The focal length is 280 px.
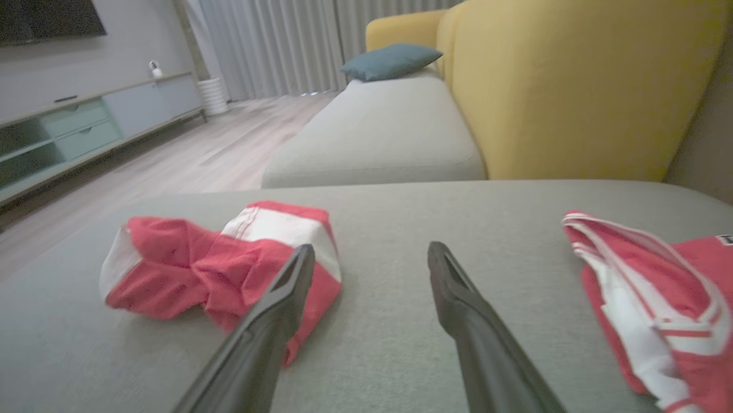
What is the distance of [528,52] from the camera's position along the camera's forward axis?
0.461 m

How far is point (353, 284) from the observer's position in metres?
0.288

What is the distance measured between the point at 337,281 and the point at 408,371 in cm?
10.2

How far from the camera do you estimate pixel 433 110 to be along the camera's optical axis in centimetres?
90.0

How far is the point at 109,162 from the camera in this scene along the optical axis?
2174mm

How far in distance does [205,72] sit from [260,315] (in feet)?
12.613

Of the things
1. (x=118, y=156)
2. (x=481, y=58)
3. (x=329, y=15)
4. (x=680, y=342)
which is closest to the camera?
(x=680, y=342)

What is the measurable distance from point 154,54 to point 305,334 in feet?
11.801

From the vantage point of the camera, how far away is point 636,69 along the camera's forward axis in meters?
0.415

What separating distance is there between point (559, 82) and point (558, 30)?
0.075 meters

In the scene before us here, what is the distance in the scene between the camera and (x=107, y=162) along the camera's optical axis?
7.157ft

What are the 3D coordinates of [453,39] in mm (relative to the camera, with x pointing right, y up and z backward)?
(433, 945, -1382)

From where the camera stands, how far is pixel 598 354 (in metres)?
0.206

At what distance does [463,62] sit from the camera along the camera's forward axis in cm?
104.8

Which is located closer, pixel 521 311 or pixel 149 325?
pixel 521 311

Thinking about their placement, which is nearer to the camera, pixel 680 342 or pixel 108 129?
pixel 680 342

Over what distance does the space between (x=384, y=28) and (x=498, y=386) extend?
117.25 inches

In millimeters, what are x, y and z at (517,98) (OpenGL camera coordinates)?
(273, 237, -503)

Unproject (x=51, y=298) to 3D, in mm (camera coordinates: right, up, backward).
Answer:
(-407, -89, -343)

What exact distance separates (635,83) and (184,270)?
0.661 m

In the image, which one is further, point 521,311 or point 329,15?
point 329,15

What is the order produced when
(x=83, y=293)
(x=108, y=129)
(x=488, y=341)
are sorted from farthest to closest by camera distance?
1. (x=108, y=129)
2. (x=83, y=293)
3. (x=488, y=341)

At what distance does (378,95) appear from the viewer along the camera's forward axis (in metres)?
1.169
